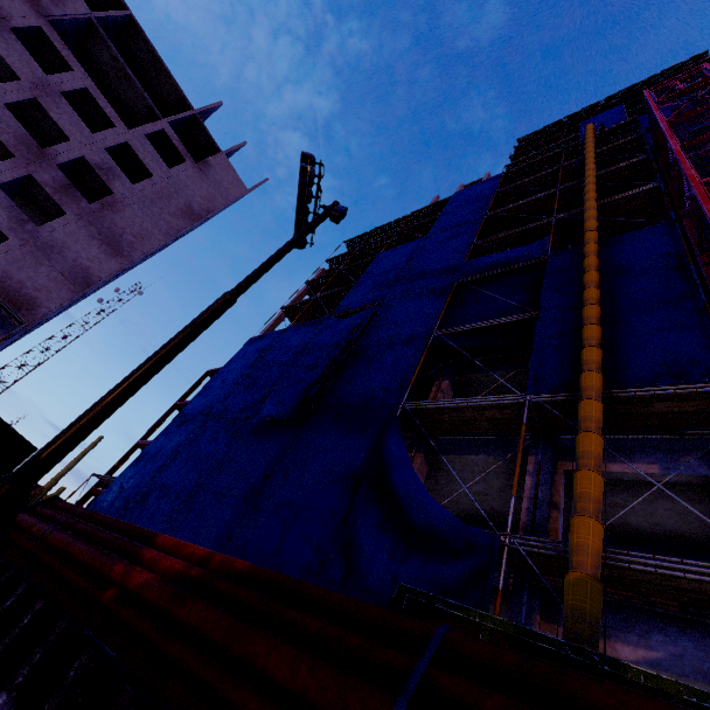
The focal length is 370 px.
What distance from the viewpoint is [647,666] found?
6.39 m

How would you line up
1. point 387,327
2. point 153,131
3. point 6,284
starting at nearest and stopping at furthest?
point 387,327, point 6,284, point 153,131

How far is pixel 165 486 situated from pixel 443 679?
701 inches

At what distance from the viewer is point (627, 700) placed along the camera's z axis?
1.12m

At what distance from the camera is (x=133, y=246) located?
1165 inches

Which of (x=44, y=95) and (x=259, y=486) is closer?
(x=259, y=486)

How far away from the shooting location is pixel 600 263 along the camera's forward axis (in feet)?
42.6

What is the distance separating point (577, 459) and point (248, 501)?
392 inches

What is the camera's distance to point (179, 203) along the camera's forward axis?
3311cm

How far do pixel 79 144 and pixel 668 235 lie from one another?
118 ft

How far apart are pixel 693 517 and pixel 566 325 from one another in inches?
236

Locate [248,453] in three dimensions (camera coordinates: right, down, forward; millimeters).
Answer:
(-4260, 3948, 14905)

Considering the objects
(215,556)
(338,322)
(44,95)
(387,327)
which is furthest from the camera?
(44,95)

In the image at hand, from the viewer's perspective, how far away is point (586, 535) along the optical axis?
18.5 feet

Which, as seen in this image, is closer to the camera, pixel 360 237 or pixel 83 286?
pixel 83 286

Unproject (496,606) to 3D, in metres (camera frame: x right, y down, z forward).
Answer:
(2.53, 4.50, 6.59)

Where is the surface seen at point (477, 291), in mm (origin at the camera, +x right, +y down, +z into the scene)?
(5495, -2852, 16799)

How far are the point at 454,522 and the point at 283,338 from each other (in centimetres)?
1793

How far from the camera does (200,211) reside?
3460cm

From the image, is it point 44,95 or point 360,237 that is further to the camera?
point 360,237

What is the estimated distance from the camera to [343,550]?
914 centimetres

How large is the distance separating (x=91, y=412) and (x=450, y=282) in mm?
15306

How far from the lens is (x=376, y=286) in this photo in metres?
22.5
